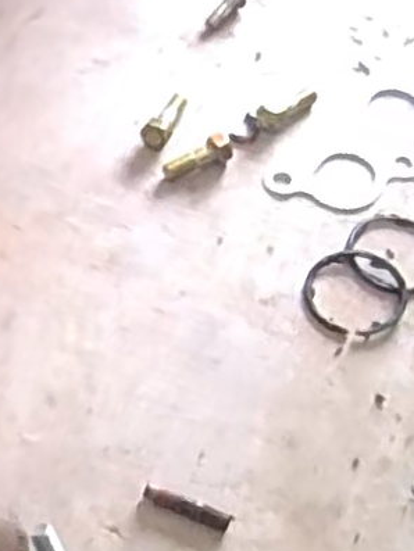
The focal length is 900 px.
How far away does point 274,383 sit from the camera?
1.675 ft

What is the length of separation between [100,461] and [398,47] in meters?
0.400

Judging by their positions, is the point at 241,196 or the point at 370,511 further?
the point at 241,196

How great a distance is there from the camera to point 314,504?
468 millimetres

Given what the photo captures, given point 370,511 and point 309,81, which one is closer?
point 370,511

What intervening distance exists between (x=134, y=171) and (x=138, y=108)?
0.196ft

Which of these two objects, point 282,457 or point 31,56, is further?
point 31,56

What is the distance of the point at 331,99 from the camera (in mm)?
652

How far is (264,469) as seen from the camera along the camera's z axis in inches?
18.79

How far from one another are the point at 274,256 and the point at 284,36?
0.722 ft

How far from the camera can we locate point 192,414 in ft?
1.618

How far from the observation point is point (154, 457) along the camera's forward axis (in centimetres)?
48.0

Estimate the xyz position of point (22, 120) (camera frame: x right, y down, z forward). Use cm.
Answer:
(-12.6, -10.6, 62.4)

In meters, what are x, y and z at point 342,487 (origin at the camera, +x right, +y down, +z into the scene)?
(0.072, 0.112, 0.475)

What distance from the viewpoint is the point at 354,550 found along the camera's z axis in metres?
0.455

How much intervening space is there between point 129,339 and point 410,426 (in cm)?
16.5

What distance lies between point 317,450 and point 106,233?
191 mm

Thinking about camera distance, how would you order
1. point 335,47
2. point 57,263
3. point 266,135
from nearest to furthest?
1. point 57,263
2. point 266,135
3. point 335,47

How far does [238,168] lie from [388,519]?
0.843ft

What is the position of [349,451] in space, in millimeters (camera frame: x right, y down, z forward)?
(77, 96, 488)

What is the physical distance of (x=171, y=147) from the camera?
1.990 ft

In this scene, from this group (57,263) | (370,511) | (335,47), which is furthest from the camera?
(335,47)

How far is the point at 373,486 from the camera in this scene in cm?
47.7
